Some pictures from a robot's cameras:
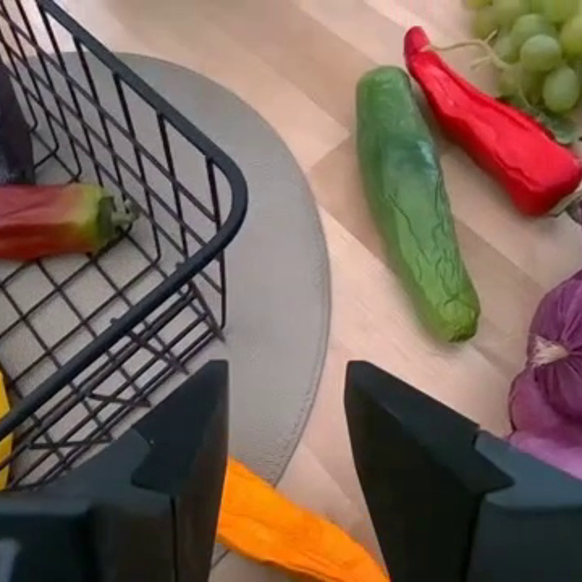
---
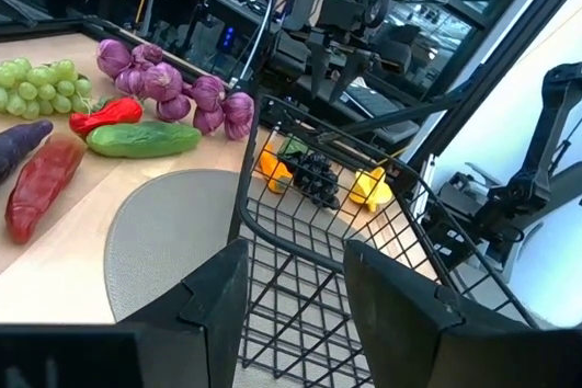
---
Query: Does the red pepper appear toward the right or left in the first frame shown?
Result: Right
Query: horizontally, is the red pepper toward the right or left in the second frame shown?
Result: Left
